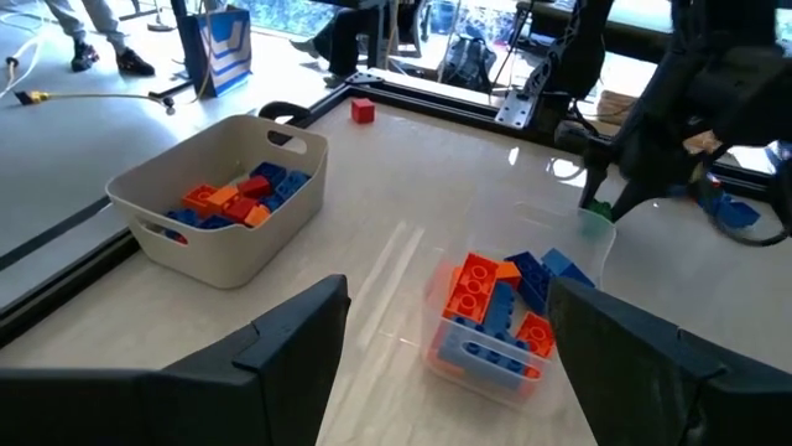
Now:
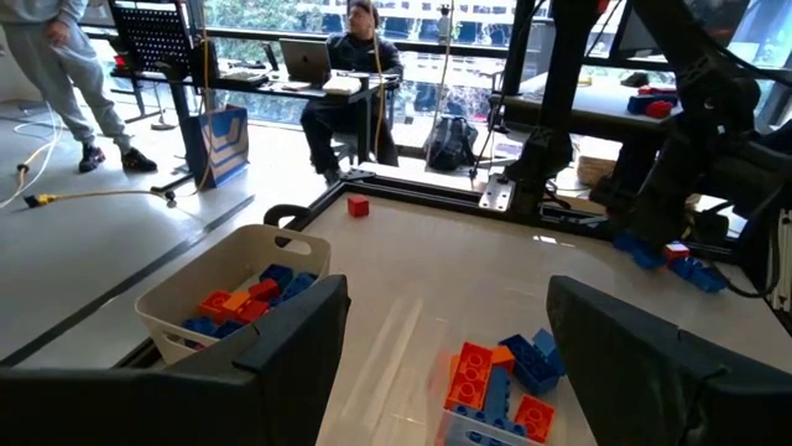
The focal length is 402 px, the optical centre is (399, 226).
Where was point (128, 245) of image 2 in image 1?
[125, 151]
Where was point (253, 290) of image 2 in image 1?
[241, 186]
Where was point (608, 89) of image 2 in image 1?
[652, 4]
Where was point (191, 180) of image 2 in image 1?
[190, 87]
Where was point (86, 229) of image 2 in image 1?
[81, 132]
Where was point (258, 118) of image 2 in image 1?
[262, 26]
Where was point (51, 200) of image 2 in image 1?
[44, 98]
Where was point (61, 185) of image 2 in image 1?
[53, 83]
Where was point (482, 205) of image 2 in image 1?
[498, 119]
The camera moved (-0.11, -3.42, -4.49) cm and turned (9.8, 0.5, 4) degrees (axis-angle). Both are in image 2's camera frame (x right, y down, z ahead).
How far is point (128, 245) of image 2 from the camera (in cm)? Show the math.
In image 1: (125, 151)
Lens distortion: small
Corrected for the turn = (125, 151) rotated by (-9.8, -0.5, -4) degrees = (121, 239)
Shift in x = 121 - 128 = -7 px, too small to triangulate
Estimated depth ≈ 215.0 cm
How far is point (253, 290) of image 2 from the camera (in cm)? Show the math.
In image 1: (241, 186)
Lens distortion: small
Corrected for the turn = (241, 186) rotated by (-9.8, -0.5, -4) degrees = (237, 266)
Shift in y = 266 - 290 = -24 px
Pixels from centre = 266 - 226 = 40 px
Depth = (focal length × move down - pixels from centre × move ahead) / shift = (402 × (-3.42) - 40 × (-4.49)) / (-24) = (-1374.84 - (-179.6)) / (-24) = -1195.24 / (-24) = 49.8 cm
